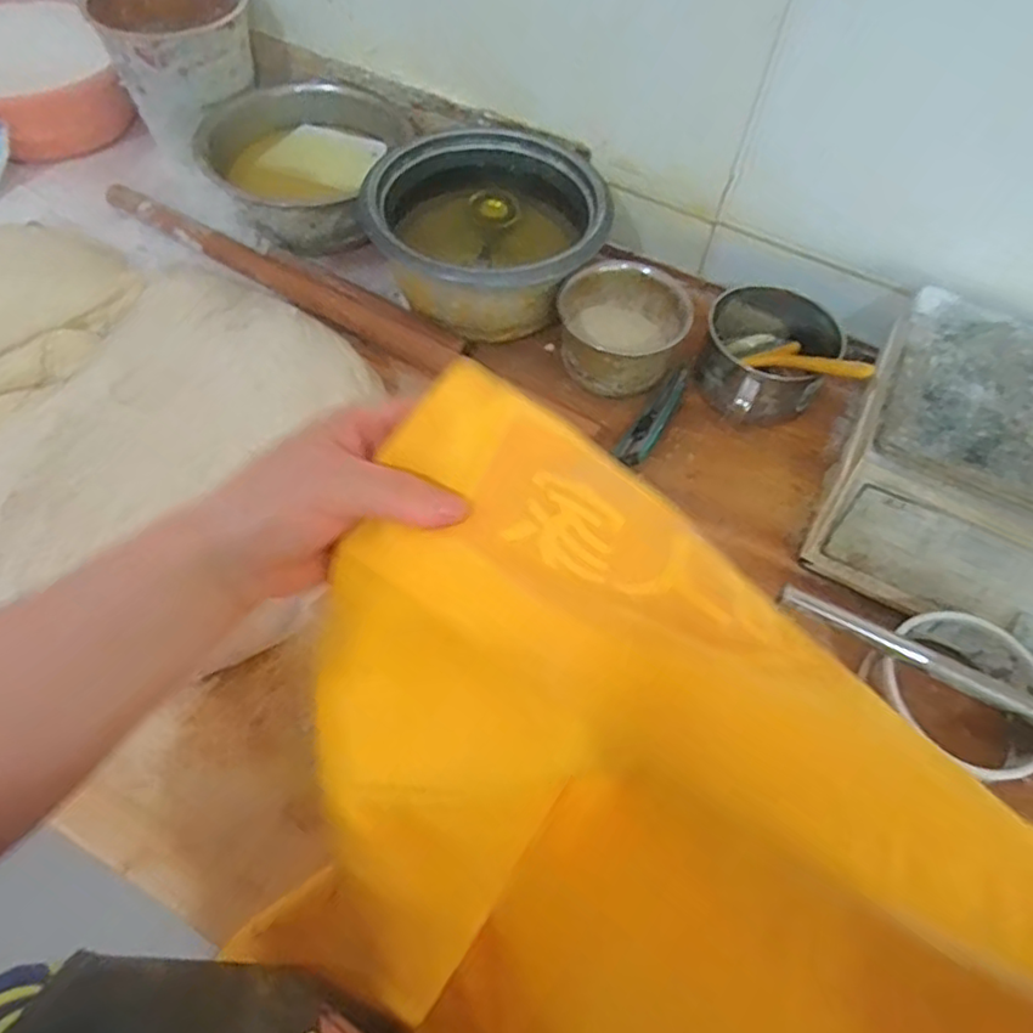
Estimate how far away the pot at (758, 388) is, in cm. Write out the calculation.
Edge pixels: (699, 353), (844, 353)
Actual size across the line of sight: about 14.6 cm
Apparent size = 844 - 699 = 145 px
Focal length: about 710 px
Depth = focal length * actual size / apparent size = 710 * 14.6 / 145 = 71.5 cm
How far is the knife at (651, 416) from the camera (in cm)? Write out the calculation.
Edge pixels: (689, 370), (619, 461)
Actual size across the line of sight: about 11.4 cm
Apparent size = sqrt((689 - 619)^2 + (461 - 370)^2) = 115 px
Depth = focal length * actual size / apparent size = 710 * 11.4 / 115 = 70.4 cm
